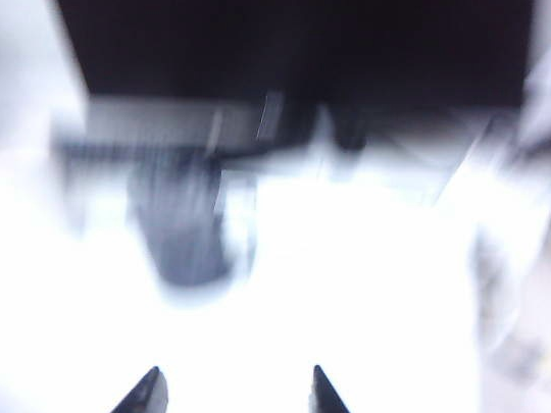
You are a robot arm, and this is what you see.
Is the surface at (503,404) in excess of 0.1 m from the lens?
yes

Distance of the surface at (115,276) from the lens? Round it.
around 0.45 m

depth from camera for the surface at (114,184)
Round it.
around 0.61 m

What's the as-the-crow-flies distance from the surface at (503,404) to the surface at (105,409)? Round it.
around 0.29 m

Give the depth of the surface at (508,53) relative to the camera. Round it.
around 0.42 m

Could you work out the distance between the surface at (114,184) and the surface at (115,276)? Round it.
around 0.19 m

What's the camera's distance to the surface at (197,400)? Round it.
around 0.32 m

